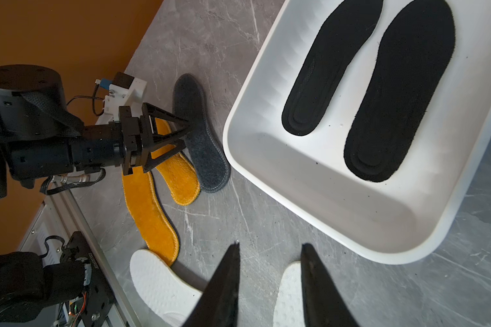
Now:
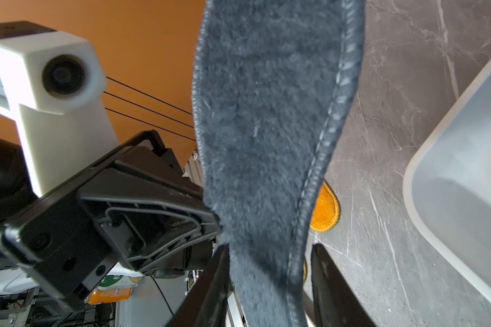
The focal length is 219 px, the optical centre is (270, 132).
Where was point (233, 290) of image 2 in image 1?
[115, 302]
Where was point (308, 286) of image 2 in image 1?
[182, 255]
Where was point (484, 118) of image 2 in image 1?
[273, 86]
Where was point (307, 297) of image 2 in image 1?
[182, 265]
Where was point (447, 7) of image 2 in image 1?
[258, 17]
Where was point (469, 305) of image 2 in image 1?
[278, 210]
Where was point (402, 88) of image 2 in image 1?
[236, 77]
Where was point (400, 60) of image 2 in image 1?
[234, 56]
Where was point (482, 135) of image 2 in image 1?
[275, 99]
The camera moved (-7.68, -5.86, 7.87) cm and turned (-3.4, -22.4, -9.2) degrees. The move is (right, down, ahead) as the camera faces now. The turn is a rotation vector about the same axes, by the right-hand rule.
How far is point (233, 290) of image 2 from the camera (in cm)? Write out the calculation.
Same point in image 1: (115, 302)
Lens distortion: small, but non-square pixels can throw off triangulation
Estimated depth: about 40.7 cm
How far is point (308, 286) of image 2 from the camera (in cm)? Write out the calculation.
Same point in image 1: (182, 255)
Lens distortion: small, but non-square pixels can throw off triangulation
Estimated depth: about 31.7 cm
